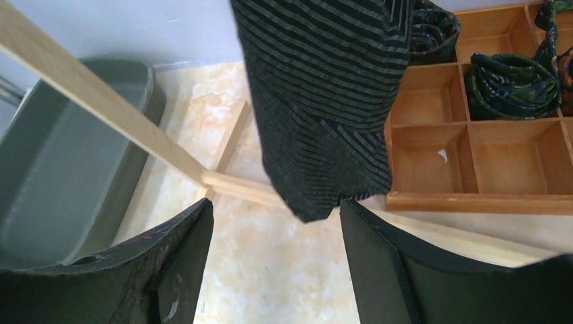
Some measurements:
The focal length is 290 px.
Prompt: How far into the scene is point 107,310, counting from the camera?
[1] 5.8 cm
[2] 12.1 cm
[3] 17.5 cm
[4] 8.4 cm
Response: [1]

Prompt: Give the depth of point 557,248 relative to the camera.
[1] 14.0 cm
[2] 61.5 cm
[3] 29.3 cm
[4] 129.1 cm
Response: [3]

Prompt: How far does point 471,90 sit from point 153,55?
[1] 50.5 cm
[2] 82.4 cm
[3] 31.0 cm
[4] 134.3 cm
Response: [1]

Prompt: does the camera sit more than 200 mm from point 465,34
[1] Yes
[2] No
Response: [1]

